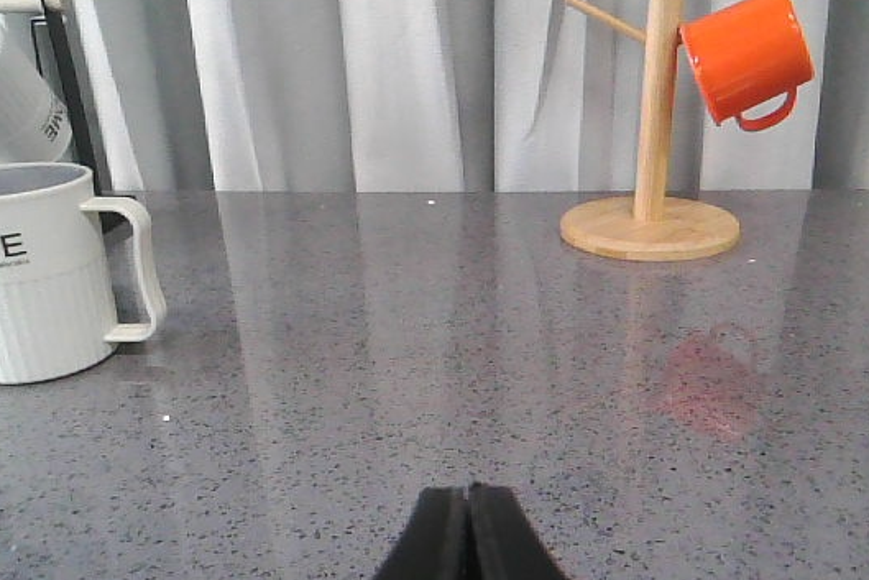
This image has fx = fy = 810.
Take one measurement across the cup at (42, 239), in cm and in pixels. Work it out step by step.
Actual size ≈ 12.0 cm
Endpoints: (29, 164), (67, 374)
Size in pixels = √((67 − 29)² + (374 − 164)²) = 213 px
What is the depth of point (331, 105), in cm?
75.7
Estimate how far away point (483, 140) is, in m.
0.76
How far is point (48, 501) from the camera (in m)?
0.33
